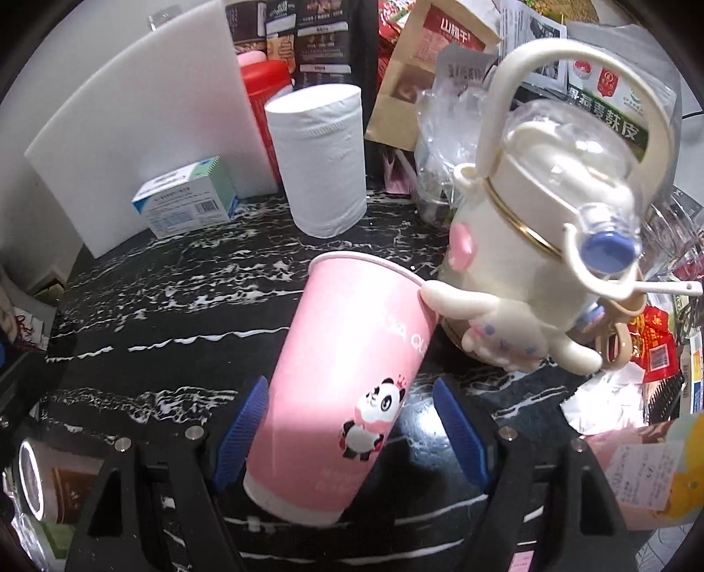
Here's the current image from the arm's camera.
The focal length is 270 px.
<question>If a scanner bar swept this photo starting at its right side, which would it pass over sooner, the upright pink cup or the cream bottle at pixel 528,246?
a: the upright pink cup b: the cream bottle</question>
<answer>b</answer>
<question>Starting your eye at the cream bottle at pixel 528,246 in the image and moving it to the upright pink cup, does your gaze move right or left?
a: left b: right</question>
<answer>a</answer>
